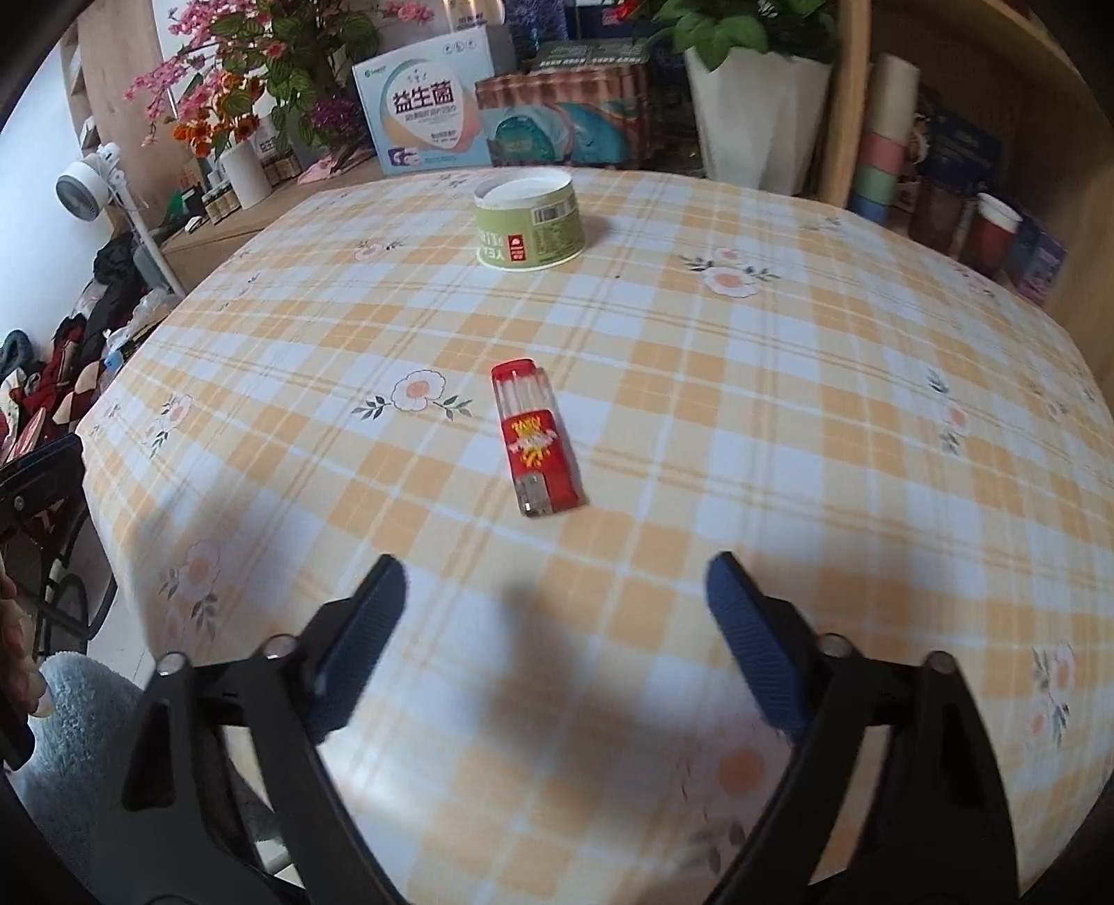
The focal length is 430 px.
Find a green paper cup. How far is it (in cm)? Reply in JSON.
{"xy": [528, 215], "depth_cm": 25.5}
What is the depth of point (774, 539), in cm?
15.5
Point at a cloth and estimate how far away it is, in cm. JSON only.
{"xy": [779, 381], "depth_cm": 20.3}
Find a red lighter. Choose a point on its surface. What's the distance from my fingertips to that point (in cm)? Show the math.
Where the fingertips would meet: pixel (561, 564), depth ≈ 12.9 cm
Red lighter: pixel (535, 450), depth ≈ 17.9 cm
Ahead = object depth − fingertip depth = 17.9 − 12.9 = 5.0 cm
Right of the fingertips ≈ -1.0 cm
Down from the fingertips ≈ -3.5 cm
Total distance = √(ahead² + right² + down²) = √(5.0² + (-1.0)² + (-3.5)²) = 6.2 cm
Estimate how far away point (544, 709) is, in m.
0.128
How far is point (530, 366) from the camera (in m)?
0.212
